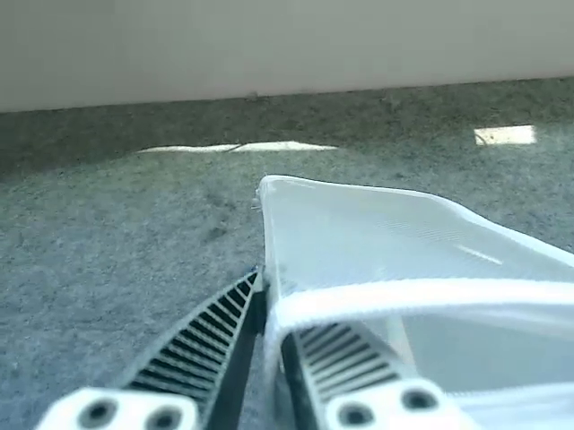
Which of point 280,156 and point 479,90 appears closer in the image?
point 280,156

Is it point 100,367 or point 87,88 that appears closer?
point 100,367

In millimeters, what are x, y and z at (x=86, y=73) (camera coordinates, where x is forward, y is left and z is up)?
(455, 223, 156)

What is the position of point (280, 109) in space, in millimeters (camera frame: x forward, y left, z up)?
(482, 7, 124)

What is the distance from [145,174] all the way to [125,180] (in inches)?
0.80

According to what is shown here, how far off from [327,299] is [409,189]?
29.4 cm

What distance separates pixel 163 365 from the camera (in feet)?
0.309

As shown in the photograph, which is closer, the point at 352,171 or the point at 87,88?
the point at 352,171

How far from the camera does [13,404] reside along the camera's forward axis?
0.845 feet

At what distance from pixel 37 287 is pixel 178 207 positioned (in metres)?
0.128

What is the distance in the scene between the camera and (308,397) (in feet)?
0.275

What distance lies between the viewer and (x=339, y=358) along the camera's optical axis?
0.092 meters

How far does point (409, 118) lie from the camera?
18.02 inches

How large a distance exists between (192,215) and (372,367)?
0.979ft

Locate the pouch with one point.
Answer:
(386,243)

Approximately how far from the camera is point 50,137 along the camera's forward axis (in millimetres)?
461

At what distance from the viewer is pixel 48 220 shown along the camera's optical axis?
14.54 inches

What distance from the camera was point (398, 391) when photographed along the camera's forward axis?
7.9cm
